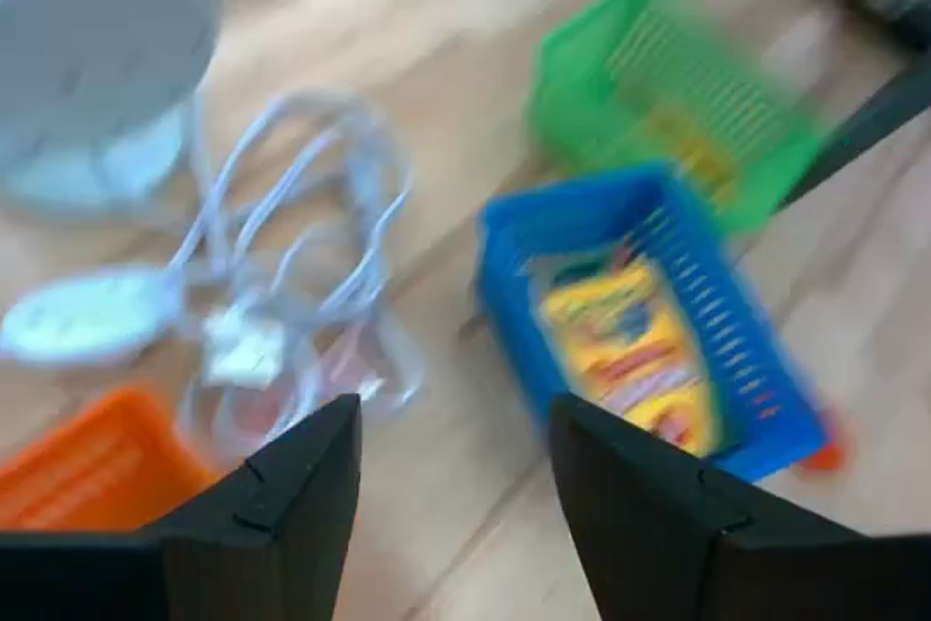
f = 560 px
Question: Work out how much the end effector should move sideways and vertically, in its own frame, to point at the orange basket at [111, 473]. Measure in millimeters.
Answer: Left 125 millimeters, down 75 millimeters

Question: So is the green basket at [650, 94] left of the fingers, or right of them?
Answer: Right

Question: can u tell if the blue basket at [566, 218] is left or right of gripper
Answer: Right

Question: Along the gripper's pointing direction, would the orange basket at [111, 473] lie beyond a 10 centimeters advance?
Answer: No

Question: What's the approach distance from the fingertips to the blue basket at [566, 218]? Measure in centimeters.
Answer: 18.5 centimeters

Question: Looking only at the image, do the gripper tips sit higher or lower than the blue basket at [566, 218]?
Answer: Lower

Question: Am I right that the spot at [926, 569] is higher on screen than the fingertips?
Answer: No

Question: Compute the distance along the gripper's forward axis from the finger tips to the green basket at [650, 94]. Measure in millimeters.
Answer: 304 millimeters

